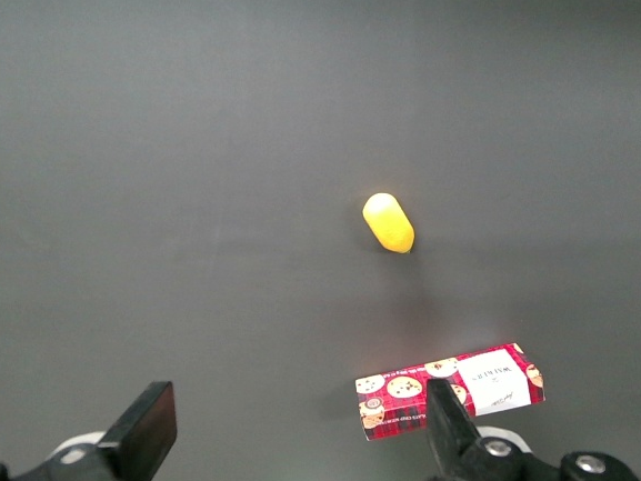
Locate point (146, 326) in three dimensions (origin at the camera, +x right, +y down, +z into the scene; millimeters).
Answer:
(-247, 122, 614)

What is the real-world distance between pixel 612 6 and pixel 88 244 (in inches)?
29.11

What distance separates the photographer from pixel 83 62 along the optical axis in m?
0.543

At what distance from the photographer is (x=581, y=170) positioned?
564mm

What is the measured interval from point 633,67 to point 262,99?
0.473 m

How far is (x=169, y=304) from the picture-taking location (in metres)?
0.607

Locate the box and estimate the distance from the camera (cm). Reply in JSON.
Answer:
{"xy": [483, 383], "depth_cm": 55.3}

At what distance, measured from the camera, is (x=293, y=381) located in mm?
629

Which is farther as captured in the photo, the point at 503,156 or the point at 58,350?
the point at 58,350

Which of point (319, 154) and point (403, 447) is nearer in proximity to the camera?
point (319, 154)

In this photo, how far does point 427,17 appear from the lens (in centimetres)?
52.4

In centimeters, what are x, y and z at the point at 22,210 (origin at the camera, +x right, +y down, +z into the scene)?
(-39.9, -4.0, 58.2)

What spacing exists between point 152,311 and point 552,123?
0.597 meters

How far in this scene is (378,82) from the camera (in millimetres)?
542

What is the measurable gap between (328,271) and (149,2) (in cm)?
40.2

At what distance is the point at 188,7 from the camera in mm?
524

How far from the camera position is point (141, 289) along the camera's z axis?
60.3 centimetres
